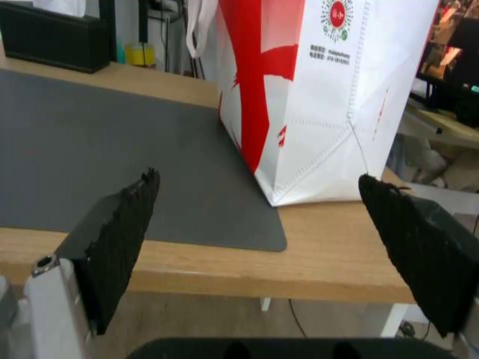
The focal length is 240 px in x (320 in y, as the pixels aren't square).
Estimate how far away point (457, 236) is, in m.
0.08
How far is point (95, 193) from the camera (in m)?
0.34
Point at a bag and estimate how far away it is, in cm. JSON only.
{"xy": [317, 74], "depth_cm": 30.9}
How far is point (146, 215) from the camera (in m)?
0.11
